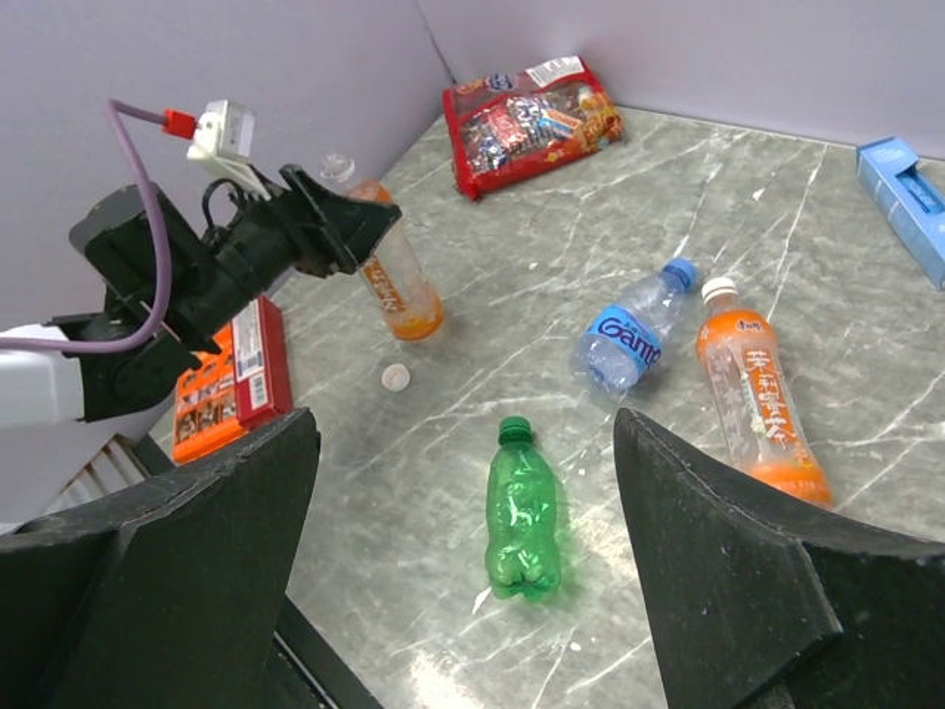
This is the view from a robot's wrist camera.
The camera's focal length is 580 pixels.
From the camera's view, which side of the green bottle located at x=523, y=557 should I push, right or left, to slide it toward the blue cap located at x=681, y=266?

left

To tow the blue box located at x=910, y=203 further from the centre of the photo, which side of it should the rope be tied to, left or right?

right

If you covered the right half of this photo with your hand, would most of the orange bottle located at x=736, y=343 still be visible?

no

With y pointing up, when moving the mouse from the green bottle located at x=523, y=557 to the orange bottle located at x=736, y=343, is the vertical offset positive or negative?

positive

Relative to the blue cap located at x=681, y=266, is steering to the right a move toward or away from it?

toward

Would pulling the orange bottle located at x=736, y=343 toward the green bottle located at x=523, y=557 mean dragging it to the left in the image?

yes

